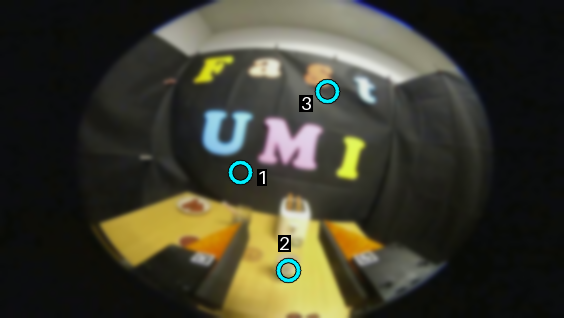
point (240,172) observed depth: 82.4 cm
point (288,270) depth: 25.6 cm
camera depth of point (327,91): 87.3 cm
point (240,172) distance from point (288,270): 67.3 cm
